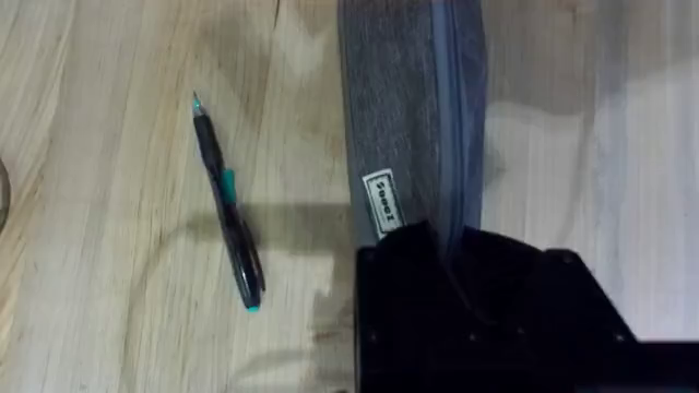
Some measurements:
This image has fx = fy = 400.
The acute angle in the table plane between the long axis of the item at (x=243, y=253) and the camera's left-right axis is 72°.
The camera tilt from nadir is 8°.
